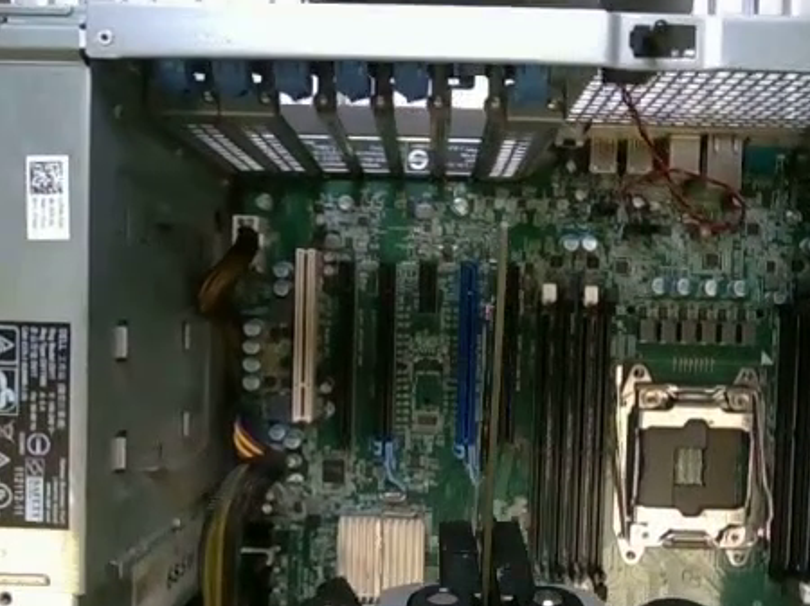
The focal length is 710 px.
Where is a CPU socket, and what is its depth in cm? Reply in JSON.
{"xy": [690, 452], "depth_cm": 36.0}
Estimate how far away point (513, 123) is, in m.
0.254
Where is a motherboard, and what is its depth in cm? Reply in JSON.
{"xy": [602, 353], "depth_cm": 35.8}
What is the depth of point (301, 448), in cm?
36.4
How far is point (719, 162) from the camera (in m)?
0.329
